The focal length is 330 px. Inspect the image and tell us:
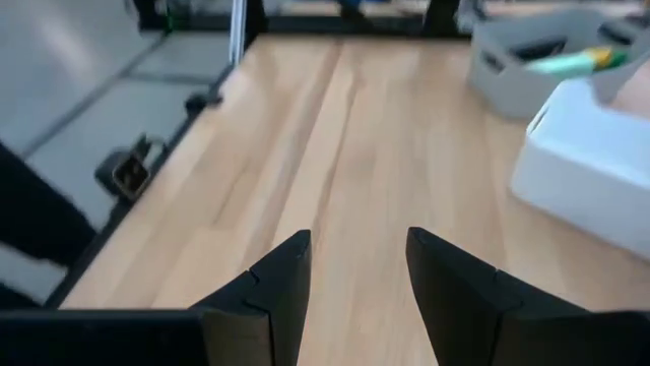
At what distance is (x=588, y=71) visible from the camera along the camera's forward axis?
0.43 m

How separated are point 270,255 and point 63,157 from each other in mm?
2142

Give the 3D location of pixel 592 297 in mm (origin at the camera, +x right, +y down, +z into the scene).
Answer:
(233, 99, 286)

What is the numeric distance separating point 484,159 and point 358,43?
1.168 feet

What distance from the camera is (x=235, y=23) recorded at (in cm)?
60.8

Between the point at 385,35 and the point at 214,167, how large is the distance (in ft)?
1.37

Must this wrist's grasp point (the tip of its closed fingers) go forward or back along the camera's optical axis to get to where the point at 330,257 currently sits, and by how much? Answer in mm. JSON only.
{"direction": "forward", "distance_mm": 222}

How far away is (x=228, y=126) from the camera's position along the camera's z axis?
19.14 inches

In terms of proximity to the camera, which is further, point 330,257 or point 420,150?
point 420,150

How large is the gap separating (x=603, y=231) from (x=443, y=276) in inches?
13.65

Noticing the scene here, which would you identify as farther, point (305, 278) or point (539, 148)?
point (539, 148)

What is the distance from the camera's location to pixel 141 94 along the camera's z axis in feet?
6.89

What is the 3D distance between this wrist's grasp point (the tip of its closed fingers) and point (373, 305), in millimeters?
210

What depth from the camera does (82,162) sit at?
5.541ft

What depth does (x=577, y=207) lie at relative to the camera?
32.7 cm

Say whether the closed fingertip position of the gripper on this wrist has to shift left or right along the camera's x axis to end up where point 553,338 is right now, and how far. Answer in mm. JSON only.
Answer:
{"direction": "right", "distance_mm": 21}

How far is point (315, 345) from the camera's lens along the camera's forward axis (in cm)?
27.7

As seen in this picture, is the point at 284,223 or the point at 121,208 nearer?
the point at 284,223

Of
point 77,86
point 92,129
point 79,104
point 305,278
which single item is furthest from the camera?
point 77,86

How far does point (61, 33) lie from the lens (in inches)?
112.83

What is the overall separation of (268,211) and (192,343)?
1.129 feet

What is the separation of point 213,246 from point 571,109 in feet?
1.41

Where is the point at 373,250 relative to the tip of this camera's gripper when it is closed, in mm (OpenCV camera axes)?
(36, 48, 224)

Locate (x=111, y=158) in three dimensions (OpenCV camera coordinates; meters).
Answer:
(-0.251, -0.031, 0.379)

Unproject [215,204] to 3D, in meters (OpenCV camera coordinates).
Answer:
(-0.131, 0.024, 0.388)

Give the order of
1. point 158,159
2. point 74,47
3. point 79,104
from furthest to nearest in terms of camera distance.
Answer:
point 74,47, point 79,104, point 158,159

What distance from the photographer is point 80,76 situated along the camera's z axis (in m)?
2.31
